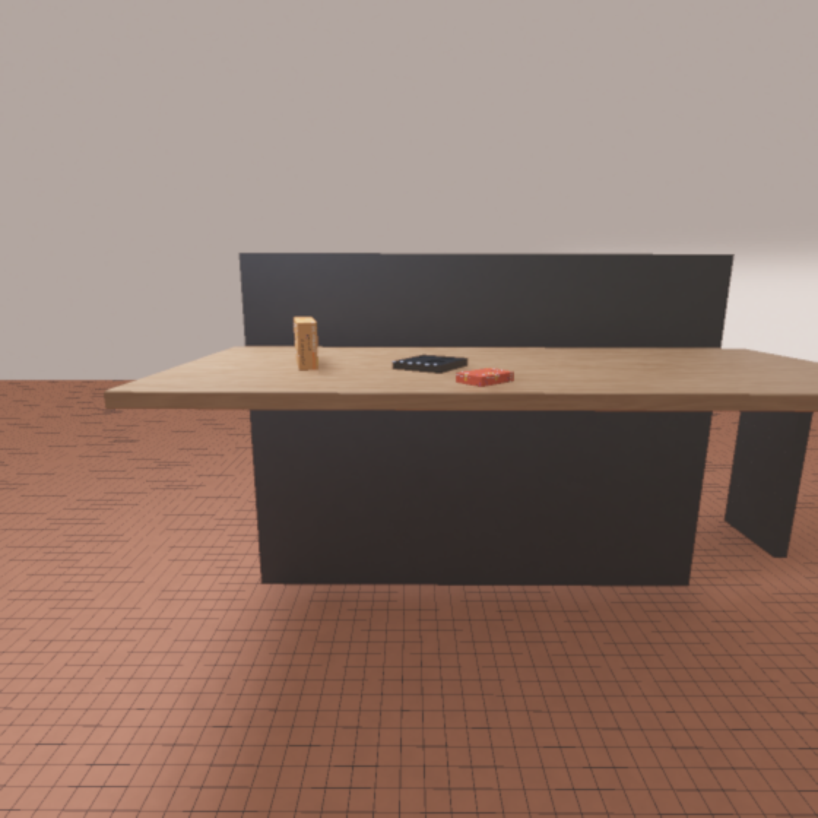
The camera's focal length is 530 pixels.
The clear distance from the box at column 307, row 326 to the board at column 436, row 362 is 150mm.
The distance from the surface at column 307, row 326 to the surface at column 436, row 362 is 265mm.
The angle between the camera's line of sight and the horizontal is 13 degrees.
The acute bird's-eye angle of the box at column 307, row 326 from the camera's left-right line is 76 degrees.
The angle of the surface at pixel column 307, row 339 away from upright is 0 degrees.
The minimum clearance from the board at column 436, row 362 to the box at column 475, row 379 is 85mm.
